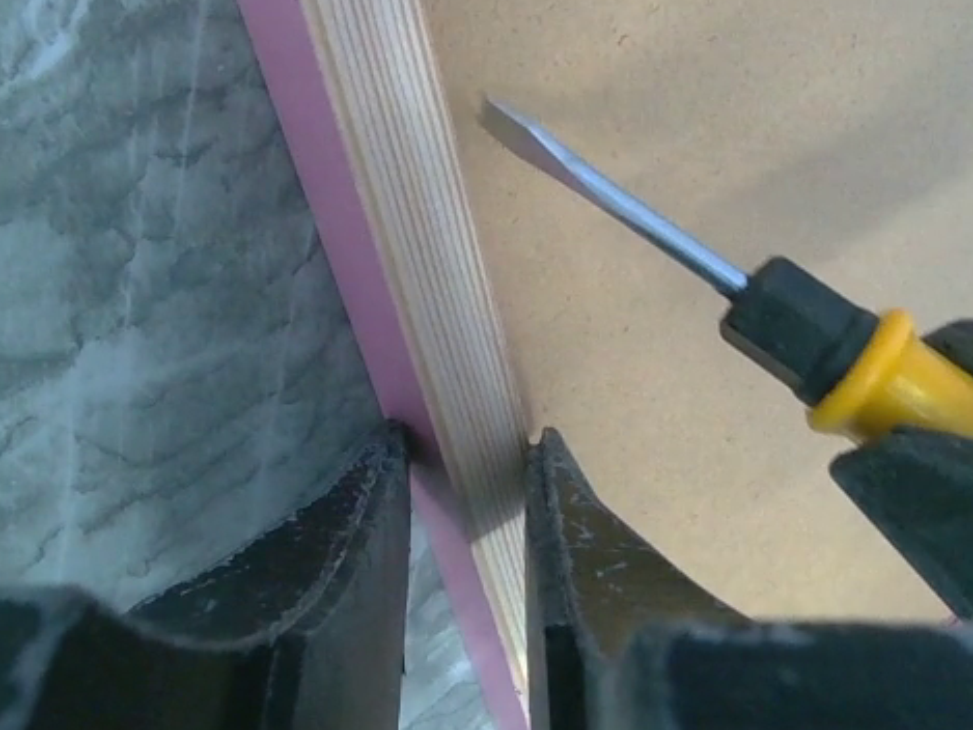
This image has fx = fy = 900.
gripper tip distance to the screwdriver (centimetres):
6.3
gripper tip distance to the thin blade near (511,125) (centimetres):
5.2
